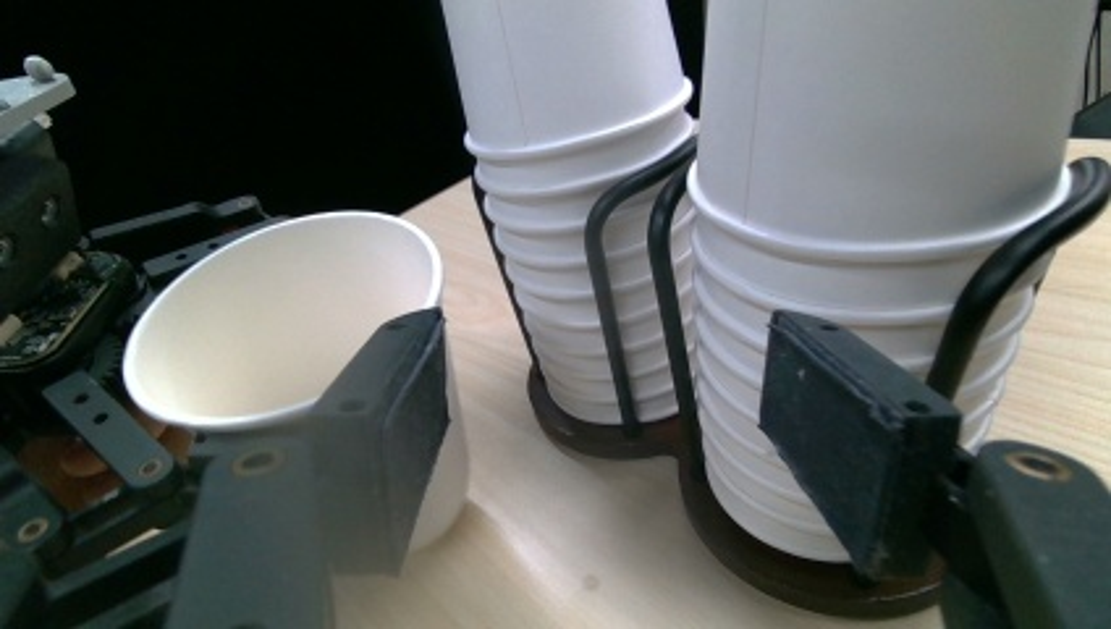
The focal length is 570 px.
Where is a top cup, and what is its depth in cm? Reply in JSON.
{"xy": [569, 69], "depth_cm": 17.4}
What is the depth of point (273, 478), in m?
0.064
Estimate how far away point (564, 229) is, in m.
0.200
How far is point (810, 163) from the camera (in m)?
0.121
